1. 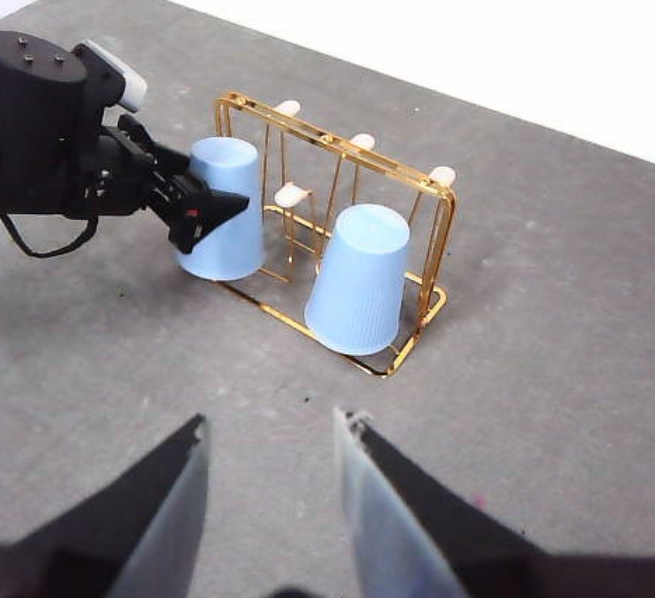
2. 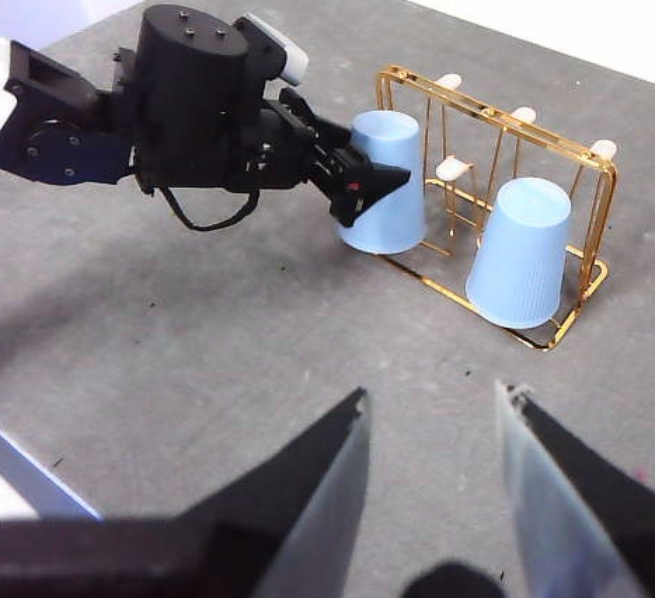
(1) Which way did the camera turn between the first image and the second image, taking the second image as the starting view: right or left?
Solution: right
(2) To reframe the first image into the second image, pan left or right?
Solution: left
